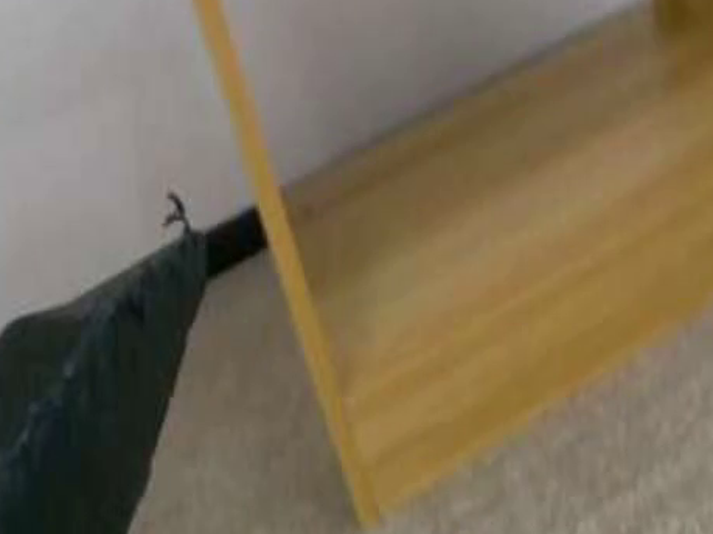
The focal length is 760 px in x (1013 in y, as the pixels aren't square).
est. distance the spot at (313, 277) to the spot at (87, 121) (inches) = 16.1
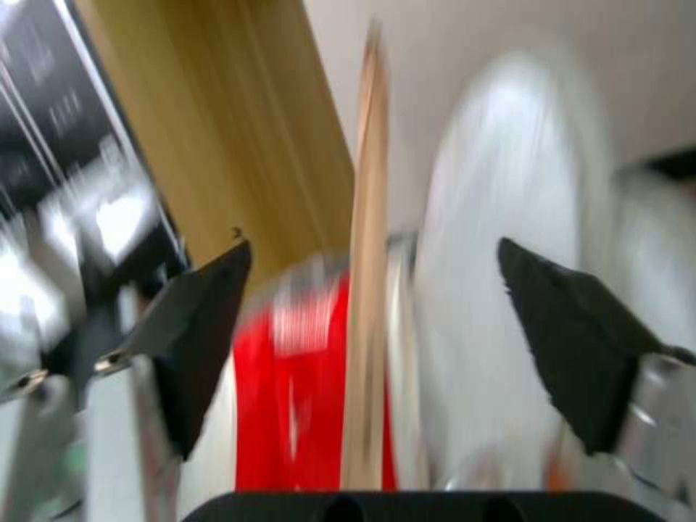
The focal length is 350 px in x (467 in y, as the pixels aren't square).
est. distance the spot at (270, 59) to the spot at (183, 35) (inches) = 6.4
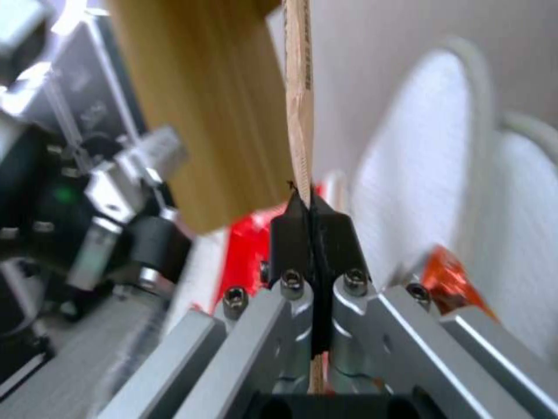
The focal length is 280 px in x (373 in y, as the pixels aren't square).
est. distance the spot at (201, 18) to the spot at (360, 21) (inches) = 21.2
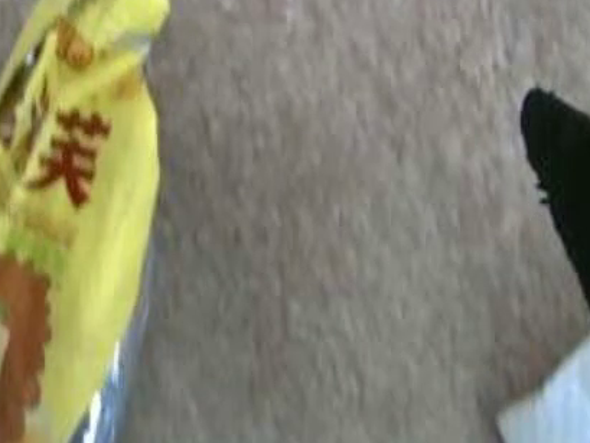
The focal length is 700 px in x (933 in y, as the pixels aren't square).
est. distance the spot at (7, 189) to the spot at (12, 349) (inches) = 1.0
